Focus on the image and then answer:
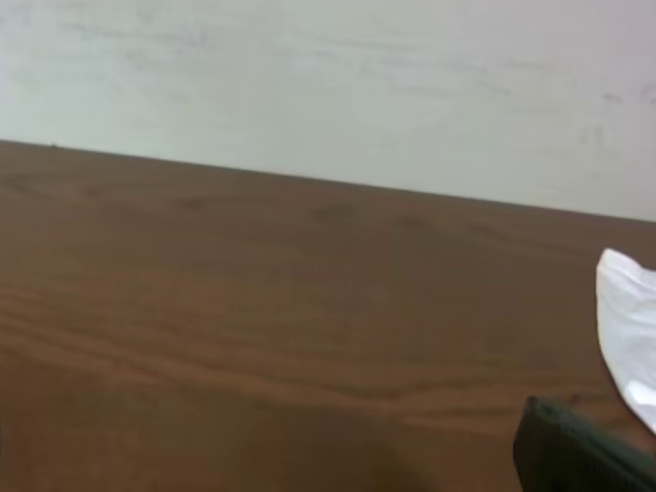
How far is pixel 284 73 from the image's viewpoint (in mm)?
556

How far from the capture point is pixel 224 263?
437 mm

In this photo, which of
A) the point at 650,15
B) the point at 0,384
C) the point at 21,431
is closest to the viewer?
the point at 21,431

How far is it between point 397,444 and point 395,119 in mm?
369

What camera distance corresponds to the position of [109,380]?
0.309m

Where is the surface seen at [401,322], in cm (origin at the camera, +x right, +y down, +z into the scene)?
(5.4, 5.7, 40.7)

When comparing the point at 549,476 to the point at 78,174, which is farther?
the point at 78,174

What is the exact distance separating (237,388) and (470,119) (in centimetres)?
39.5

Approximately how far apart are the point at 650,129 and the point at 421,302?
1.104 feet

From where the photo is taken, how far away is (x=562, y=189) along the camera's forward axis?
616 mm

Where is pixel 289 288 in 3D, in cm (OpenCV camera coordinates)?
(-3.2, 3.4, 42.4)

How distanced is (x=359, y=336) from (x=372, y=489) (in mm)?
122

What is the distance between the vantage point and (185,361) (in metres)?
0.335

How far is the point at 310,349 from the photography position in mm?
365

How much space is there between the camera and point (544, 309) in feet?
1.481

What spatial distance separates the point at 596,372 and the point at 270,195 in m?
0.332

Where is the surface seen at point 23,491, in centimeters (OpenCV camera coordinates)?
(-14.9, 12.1, 24.0)

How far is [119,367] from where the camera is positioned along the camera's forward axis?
0.319 meters

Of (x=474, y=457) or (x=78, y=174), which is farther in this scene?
(x=78, y=174)

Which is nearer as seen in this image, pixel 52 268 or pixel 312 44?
pixel 52 268

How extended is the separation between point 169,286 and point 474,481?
24.5 cm

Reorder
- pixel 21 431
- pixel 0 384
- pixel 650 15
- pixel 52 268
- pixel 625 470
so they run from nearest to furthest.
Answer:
pixel 625 470
pixel 21 431
pixel 0 384
pixel 52 268
pixel 650 15

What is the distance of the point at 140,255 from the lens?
0.429 metres
